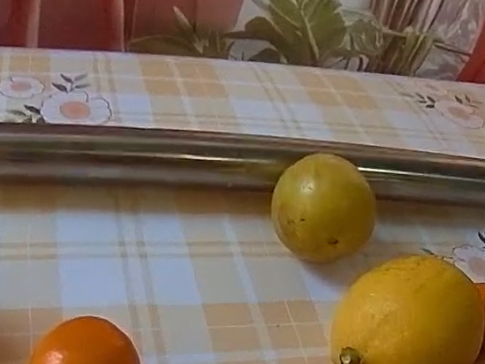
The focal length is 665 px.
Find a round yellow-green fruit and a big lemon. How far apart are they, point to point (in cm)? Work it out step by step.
Round yellow-green fruit: at (324, 209), depth ≈ 27.5 cm
Big lemon: at (408, 327), depth ≈ 22.1 cm
Offset in the image plane ≈ 5.0 cm
Depth offset = 27.5 - 22.1 = 5.4 cm
Straight-line distance = √(offset in the image plane² + depth offset²) = √(5.0² + 5.4²) = 7.4 cm
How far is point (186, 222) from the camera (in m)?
0.303
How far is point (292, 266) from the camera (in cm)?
29.6
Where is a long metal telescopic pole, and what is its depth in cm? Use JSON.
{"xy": [90, 149], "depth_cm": 29.0}
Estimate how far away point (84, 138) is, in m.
0.290
